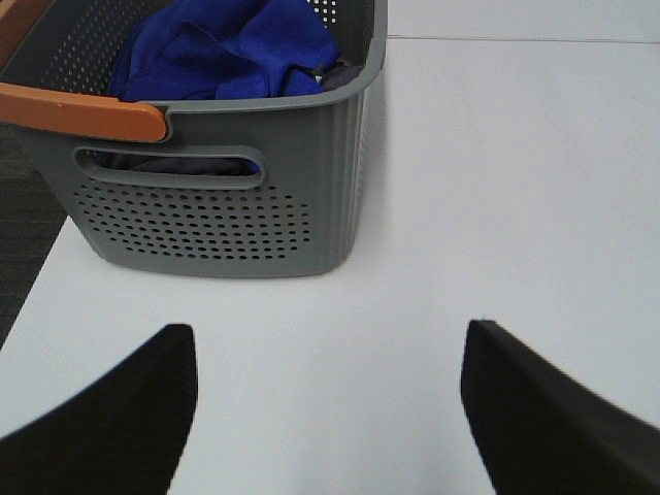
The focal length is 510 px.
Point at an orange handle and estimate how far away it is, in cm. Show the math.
Pixel: (84, 113)
Endpoints: (80, 135), (85, 93)
Size in the image = sqrt((85 - 80)^2 + (135 - 93)^2) = 42 px
True size ≈ 2.5 cm
Distance = focal length * true size / size in the image = 510 * 2.5 / 42 = 30.4 cm
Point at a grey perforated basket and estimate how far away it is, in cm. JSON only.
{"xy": [222, 207], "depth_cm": 35.2}
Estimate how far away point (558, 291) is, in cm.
42.3
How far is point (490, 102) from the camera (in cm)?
59.2
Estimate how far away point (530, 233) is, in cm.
46.3
